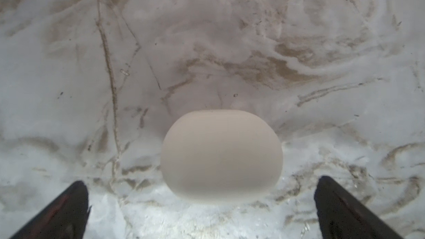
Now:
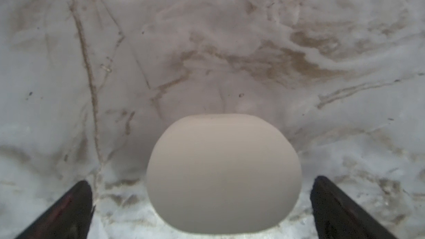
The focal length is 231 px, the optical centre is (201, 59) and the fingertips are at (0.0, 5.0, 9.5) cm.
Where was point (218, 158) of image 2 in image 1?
[218, 142]
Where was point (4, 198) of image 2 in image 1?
[36, 183]
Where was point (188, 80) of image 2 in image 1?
[192, 83]
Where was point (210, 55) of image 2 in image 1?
[210, 62]
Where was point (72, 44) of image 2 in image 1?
[97, 53]
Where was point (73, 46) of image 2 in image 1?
[98, 54]
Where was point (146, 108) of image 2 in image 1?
[157, 106]
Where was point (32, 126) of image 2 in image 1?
[62, 120]
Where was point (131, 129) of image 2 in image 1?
[145, 123]
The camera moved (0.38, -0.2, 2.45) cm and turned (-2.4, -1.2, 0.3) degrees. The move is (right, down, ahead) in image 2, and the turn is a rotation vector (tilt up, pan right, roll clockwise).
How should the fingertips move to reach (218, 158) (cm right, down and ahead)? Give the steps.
Match in image 1: (218, 142)
Lens distortion: small
Corrected for the turn = (218, 142) rotated by (2.4, 1.2, -0.3) degrees = (223, 131)
Parallax in y = 131 - 158 = -27 px
Pixels from centre = 131 - 59 = 72 px
Depth = (focal length × move down - pixels from centre × move ahead) / parallax = (231 × (-0.2) - 72 × 2.45) / (-27) = (-46.2 - 176.4) / (-27) = -222.6 / (-27) = 8.2 cm
Right of the camera ≈ 0.6 cm
Down from the camera ≈ 3.3 cm
Offset = (right, down, depth) - fingertips = (0.6, 3.3, 8.2) - (0.0, 5.0, 9.5) = (0.6, -1.7, -1.3) cm
Between the fingers? no
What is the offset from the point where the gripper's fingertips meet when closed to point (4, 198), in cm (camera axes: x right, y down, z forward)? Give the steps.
Match in image 1: (36, 183)
Lens distortion: small
Corrected for the turn = (36, 183) rotated by (2.4, 1.2, -0.3) degrees = (47, 170)
Parallax in x = 47 - 4 = 43 px
Pixels from centre = 47 - 201 = -154 px
Depth = (focal length × move right - pixels from centre × move ahead) / parallax = (231 × 0.38 - (-154) × 2.45) / 43 = (87.78 - (-377.3)) / 43 = 465.08 / 43 = 10.8 cm
Right of the camera ≈ -9.2 cm
Down from the camera ≈ 6.1 cm
Offset = (right, down, depth) - fingertips = (-9.2, 6.1, 10.8) - (0.0, 5.0, 9.5) = (-9.2, 1.1, 1.3) cm
Between the fingers? no
